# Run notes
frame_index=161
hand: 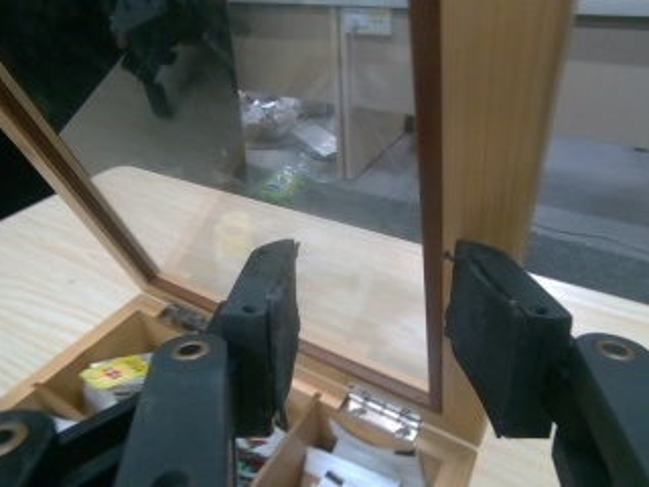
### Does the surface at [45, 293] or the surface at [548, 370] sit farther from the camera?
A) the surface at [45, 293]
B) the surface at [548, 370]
A)

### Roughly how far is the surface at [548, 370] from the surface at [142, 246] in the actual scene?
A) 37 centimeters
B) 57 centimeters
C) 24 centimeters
C)

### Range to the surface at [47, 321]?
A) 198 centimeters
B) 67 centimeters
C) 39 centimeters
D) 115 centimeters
C)

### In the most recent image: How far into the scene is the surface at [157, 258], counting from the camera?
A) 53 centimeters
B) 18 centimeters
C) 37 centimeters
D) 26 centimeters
D)

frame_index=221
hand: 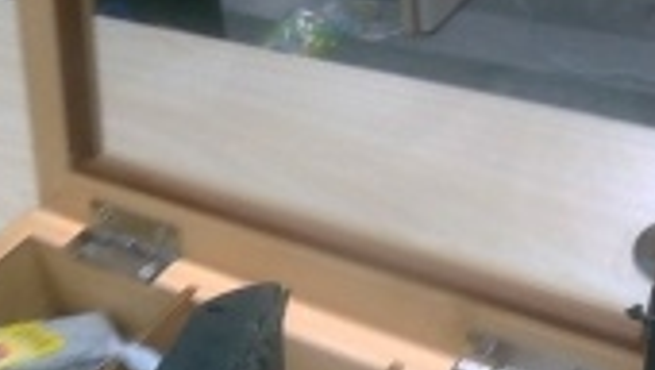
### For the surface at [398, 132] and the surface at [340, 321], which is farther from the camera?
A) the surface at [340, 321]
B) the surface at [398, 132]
B)

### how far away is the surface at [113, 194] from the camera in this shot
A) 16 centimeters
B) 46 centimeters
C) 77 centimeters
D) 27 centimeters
D)

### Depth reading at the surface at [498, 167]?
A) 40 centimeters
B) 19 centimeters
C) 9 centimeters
A)

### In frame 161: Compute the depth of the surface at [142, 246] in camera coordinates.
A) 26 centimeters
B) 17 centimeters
A)

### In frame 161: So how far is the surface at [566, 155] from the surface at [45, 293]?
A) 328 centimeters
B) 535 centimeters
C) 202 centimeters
C)

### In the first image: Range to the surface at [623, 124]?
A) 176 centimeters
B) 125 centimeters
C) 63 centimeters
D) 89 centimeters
B)

